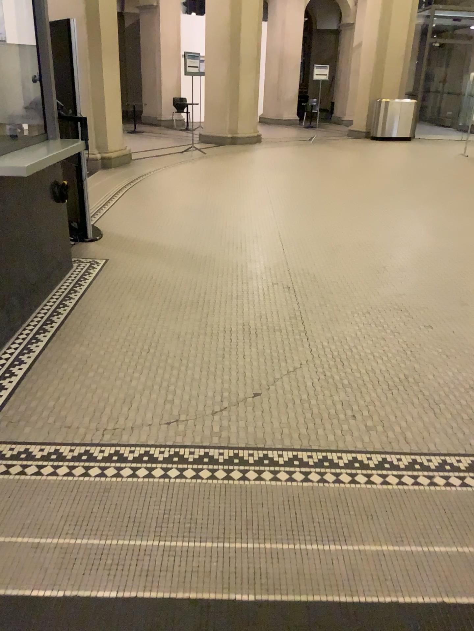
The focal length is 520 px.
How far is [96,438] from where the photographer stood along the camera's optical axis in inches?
88.8

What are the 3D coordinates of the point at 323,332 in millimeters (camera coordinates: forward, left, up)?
(3291, -549, -152)

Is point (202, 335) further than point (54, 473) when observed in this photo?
Yes

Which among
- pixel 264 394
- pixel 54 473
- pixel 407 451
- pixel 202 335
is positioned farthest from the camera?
pixel 202 335

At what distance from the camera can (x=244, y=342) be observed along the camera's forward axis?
3.13m

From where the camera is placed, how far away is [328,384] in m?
2.73

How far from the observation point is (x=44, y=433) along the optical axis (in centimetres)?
228

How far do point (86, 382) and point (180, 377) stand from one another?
48cm

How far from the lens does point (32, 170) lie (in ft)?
9.74

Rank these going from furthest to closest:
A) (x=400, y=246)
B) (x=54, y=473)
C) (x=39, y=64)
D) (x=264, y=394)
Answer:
(x=400, y=246) → (x=39, y=64) → (x=264, y=394) → (x=54, y=473)

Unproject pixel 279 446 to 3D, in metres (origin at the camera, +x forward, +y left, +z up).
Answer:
(2.26, -0.19, -0.59)

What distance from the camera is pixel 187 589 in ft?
5.27

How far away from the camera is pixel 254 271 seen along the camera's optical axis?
4258mm

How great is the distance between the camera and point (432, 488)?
6.72 ft

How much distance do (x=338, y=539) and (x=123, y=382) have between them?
4.39 feet

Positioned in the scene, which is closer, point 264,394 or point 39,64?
point 264,394

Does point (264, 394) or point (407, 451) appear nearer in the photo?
point (407, 451)

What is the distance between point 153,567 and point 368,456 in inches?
39.5

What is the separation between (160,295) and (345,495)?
2144 millimetres

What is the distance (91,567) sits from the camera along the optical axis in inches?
65.7

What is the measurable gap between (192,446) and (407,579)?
96 cm

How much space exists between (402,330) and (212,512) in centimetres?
195

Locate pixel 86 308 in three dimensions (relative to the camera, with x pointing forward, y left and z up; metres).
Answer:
(3.51, 1.00, 0.00)
